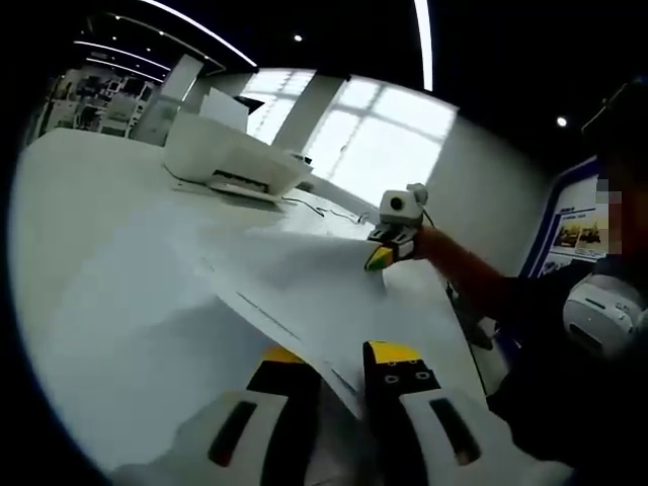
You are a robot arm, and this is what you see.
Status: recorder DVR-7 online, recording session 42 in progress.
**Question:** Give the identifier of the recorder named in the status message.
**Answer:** The recorder is DVR-7.

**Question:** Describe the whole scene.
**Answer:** A gripper with yellow-tipped jaws holds a sheet of white paper over a white table, while a person in dark clothing at the right holds another device near the paper. A white printer sits further back on the table. Behind it are bright windows, and strip lights run across a dark ceiling.

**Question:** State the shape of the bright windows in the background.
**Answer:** Roughly rectangular

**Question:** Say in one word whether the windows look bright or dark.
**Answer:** Bright

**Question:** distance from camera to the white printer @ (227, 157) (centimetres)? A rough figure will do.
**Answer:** 42

